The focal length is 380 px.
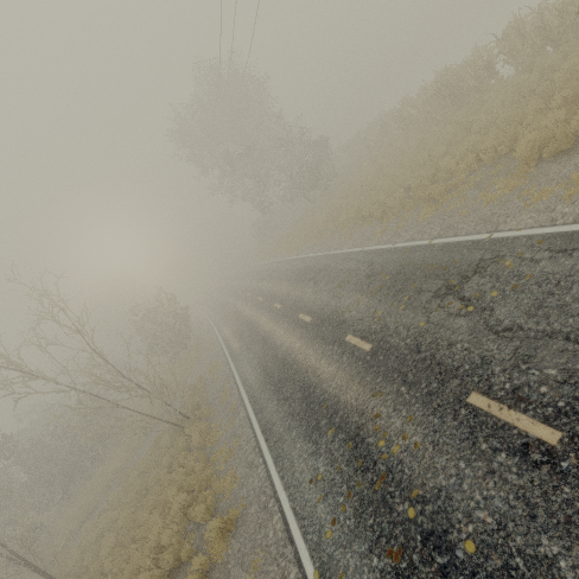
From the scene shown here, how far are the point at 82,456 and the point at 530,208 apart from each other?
107 ft

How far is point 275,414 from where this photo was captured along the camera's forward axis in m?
11.0

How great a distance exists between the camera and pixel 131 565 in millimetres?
11641

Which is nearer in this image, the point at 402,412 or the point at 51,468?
the point at 402,412

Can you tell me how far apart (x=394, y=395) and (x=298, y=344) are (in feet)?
20.6

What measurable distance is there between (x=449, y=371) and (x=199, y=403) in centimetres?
1476

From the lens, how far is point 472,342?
6.31 meters

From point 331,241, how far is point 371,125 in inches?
657

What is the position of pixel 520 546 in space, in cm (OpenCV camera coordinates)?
(240, 266, 380)

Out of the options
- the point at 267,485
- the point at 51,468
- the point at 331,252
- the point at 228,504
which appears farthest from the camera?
the point at 51,468

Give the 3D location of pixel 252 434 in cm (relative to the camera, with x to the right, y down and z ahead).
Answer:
(-106, 436, 1175)

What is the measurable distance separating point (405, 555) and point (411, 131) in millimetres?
23448

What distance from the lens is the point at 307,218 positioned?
3309 centimetres

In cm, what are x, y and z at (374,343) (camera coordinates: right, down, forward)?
(207, 128, 898)

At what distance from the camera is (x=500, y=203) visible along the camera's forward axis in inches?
362

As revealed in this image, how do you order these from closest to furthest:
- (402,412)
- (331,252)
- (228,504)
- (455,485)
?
(455,485), (402,412), (228,504), (331,252)

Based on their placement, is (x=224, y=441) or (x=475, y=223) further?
(x=224, y=441)

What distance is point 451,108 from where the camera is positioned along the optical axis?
18430 mm

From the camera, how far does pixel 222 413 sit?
15602mm

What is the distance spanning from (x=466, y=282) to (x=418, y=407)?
116 inches

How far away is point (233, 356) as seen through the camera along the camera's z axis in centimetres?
1995

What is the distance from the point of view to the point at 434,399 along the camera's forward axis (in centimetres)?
615
